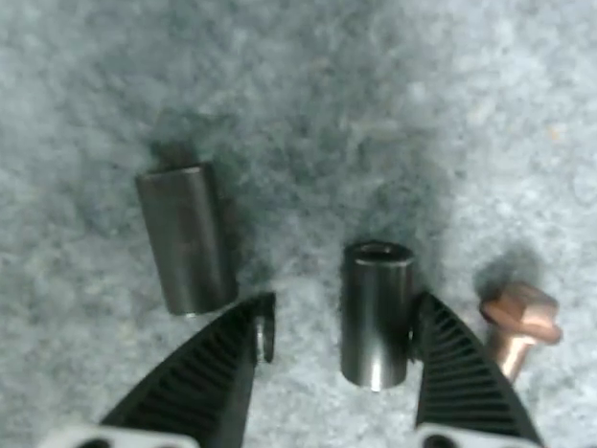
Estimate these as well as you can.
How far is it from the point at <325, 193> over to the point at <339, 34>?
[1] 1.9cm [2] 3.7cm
2
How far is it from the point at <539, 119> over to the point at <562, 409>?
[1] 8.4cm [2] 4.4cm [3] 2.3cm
1
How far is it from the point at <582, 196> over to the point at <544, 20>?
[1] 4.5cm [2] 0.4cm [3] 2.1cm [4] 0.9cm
1
